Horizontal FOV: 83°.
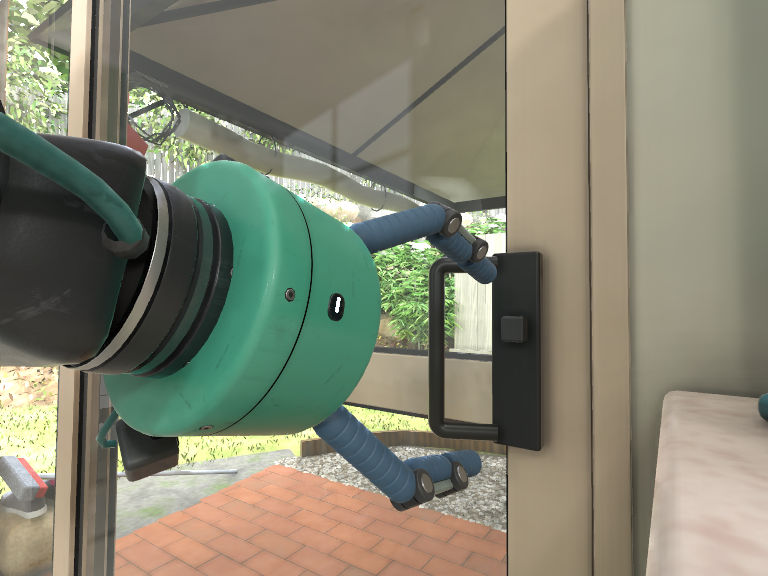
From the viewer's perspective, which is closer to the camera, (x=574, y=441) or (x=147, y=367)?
(x=147, y=367)

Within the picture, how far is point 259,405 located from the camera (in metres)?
0.139

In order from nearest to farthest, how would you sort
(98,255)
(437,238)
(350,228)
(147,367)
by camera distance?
(98,255) < (147,367) < (350,228) < (437,238)

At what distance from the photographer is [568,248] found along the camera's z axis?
1.147ft

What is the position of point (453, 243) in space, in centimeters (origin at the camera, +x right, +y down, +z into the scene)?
(3.9, -2.5, 24.4)

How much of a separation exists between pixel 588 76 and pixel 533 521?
362 mm

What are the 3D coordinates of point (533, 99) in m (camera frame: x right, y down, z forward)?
(0.126, -0.160, 0.369)

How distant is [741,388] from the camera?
283 mm

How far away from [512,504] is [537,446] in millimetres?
63

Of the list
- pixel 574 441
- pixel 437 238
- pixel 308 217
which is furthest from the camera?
pixel 574 441

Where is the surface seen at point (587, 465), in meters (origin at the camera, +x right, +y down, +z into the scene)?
(0.157, 0.137, 0.337)

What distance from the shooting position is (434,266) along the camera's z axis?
36.9 centimetres

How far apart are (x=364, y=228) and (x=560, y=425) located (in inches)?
9.94

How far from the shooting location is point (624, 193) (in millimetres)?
320

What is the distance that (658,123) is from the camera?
31.3 centimetres

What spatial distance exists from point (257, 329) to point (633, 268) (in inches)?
11.55

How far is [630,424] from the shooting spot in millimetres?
314

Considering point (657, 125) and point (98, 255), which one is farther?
point (657, 125)

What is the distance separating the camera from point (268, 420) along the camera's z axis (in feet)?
0.494

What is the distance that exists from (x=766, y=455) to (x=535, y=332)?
186mm

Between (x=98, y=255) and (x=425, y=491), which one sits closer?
(x=98, y=255)

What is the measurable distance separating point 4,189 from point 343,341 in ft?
0.323

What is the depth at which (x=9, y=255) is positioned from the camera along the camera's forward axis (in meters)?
0.089
